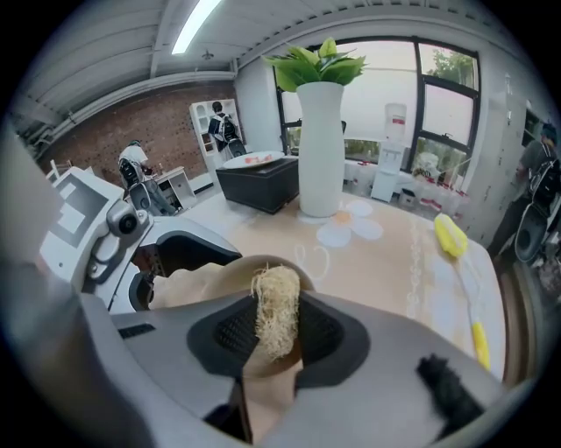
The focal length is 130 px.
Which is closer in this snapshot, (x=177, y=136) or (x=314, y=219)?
(x=314, y=219)

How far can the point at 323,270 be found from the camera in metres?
0.18

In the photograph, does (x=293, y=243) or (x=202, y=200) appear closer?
(x=293, y=243)

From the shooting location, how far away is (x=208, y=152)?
2504 mm

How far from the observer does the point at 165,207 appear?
6.206 feet

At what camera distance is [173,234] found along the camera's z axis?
114 mm

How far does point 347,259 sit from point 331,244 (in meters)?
0.04

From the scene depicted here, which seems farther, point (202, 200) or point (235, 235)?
point (202, 200)

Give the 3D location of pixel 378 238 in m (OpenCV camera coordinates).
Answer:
(0.169, 0.022, 0.205)

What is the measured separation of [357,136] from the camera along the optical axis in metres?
1.88

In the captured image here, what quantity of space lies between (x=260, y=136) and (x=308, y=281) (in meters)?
3.58

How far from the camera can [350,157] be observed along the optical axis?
211.3cm

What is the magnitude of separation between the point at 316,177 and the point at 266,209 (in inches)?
5.14

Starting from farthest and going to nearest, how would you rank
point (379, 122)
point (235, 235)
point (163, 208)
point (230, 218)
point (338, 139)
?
point (163, 208) > point (379, 122) > point (230, 218) > point (235, 235) > point (338, 139)

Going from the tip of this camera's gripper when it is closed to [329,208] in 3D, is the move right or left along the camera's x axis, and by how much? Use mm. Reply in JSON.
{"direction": "right", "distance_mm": 97}

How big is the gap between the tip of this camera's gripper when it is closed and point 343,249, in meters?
0.14

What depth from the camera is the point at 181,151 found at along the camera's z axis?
222.1cm

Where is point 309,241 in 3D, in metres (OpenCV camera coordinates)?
(0.046, 0.026, 0.222)

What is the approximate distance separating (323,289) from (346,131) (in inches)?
107.39

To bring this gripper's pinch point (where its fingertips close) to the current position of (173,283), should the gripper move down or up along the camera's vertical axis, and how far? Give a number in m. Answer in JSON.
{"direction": "down", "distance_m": 0.045}

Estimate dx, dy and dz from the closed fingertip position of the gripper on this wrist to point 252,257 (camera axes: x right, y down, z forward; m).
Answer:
(-0.028, -0.018, 0.035)

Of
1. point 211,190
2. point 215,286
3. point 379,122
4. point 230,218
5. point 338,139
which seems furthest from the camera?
point 211,190

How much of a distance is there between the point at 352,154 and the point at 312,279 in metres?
2.71

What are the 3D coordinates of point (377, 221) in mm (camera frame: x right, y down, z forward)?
(192, -9, 236)

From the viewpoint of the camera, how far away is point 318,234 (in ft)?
0.76

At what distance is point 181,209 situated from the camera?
224.8 cm

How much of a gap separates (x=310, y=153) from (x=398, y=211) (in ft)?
0.81
